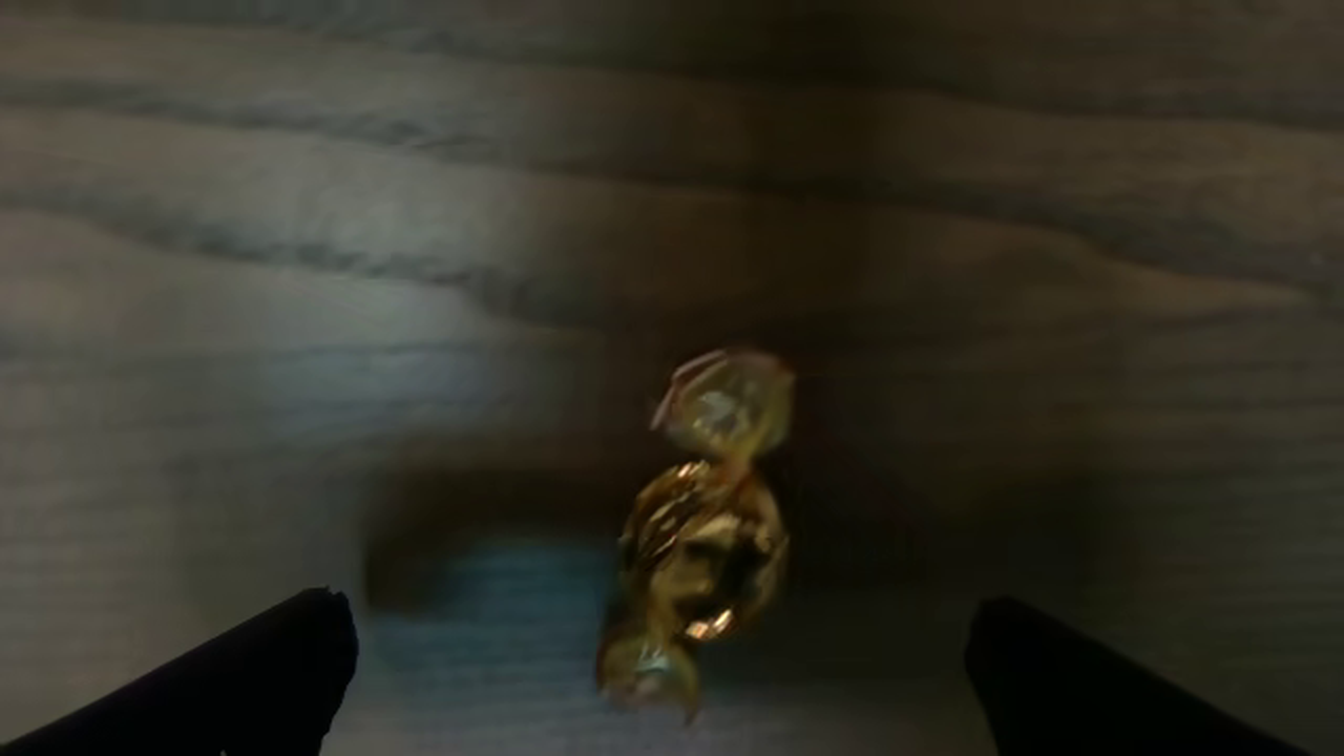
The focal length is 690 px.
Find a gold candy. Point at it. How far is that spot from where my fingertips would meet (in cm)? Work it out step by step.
Where the fingertips would meet: pixel (670, 596), depth ≈ 9.9 cm
Gold candy: pixel (704, 526), depth ≈ 9.8 cm
Ahead = object depth - fingertip depth = 9.8 - 9.9 = -0.1 cm
Right of the fingertips ≈ 0.5 cm
Down from the fingertips ≈ -1.0 cm
Straight-line distance = √(ahead² + right² + down²) = √((-0.1)² + 0.5² + (-1.0)²) = 1.1 cm
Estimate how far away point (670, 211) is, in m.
0.098
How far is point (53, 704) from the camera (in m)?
0.111
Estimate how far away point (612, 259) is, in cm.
9.9
